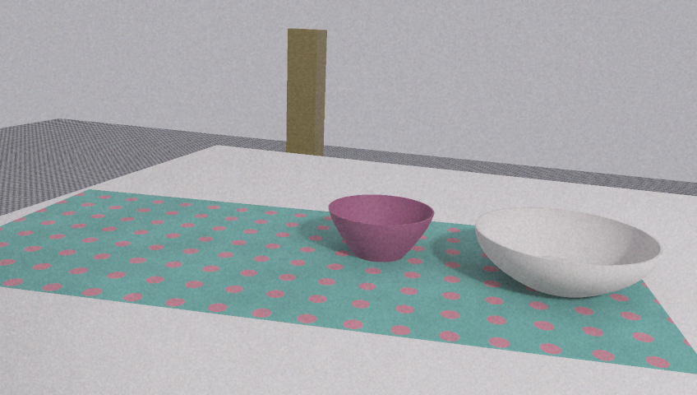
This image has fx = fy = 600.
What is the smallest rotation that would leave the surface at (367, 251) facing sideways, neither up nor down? 34 deg
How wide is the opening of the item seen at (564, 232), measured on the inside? 5 inches
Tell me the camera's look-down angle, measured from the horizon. 16 deg
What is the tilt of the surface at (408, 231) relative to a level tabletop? 68 deg
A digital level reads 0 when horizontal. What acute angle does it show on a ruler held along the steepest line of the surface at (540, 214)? 78 deg
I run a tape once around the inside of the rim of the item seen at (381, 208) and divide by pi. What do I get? 3 inches
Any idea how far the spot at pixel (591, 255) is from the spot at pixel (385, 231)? 6 inches
